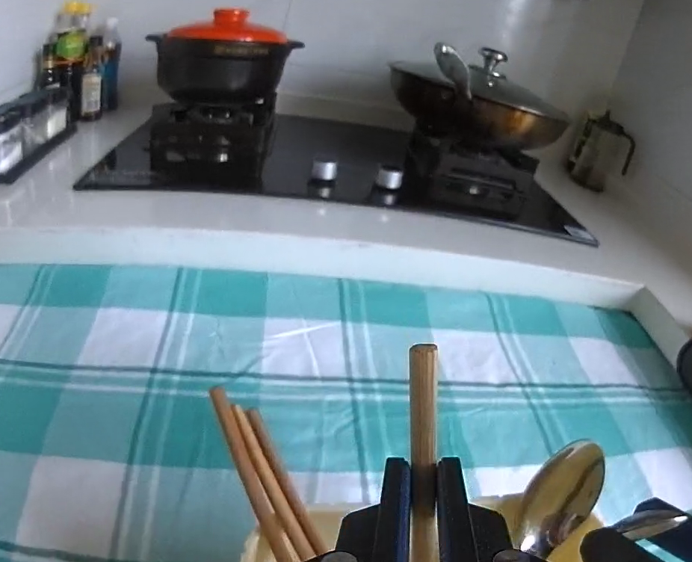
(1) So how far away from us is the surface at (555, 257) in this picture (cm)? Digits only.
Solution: 56.6
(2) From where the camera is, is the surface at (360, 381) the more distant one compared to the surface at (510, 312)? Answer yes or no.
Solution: No.
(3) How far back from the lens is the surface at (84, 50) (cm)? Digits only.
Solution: 71.8
